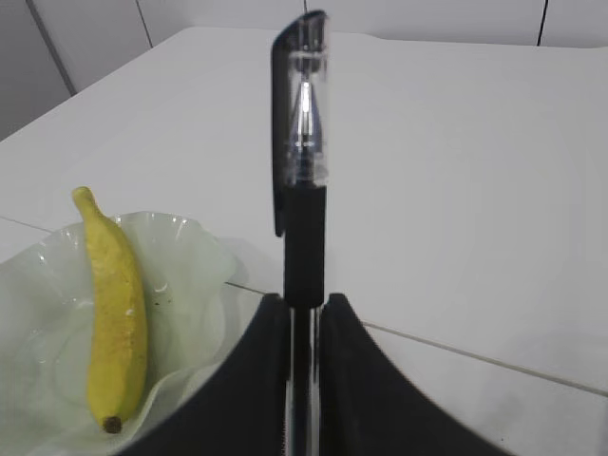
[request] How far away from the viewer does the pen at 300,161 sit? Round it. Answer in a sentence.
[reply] The pen at 300,161 sits 0.10 m from the camera.
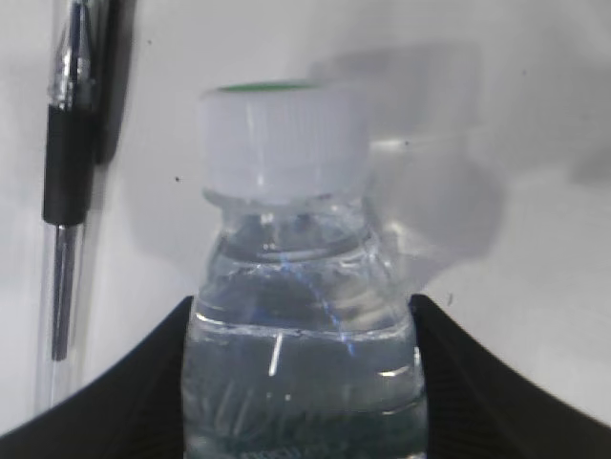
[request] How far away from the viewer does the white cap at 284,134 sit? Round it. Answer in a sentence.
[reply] The white cap at 284,134 sits 0.12 m from the camera.
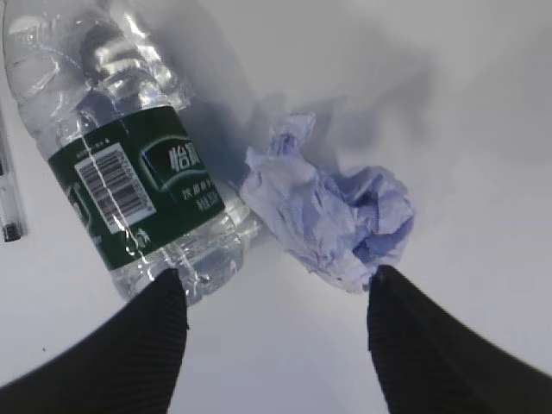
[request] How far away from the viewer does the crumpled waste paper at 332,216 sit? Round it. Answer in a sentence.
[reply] The crumpled waste paper at 332,216 sits 0.16 m from the camera.
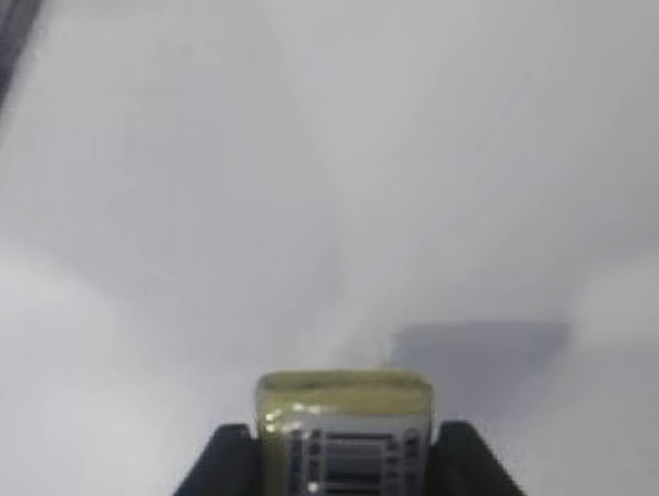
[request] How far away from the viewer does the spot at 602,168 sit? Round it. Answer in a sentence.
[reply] The spot at 602,168 sits 0.14 m from the camera.
